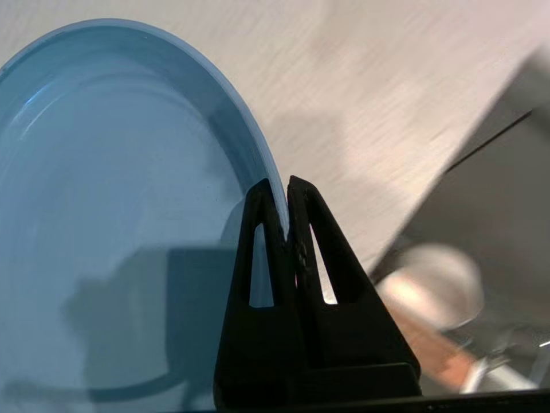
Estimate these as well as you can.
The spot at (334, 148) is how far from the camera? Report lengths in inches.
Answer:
10 inches
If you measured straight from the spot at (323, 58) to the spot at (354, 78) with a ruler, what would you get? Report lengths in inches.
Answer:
1 inch
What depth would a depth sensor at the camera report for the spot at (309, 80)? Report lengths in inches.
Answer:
10 inches
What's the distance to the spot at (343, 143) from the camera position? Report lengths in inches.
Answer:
10 inches
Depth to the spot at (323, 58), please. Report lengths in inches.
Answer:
11 inches
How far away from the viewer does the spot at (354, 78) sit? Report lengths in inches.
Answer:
11 inches
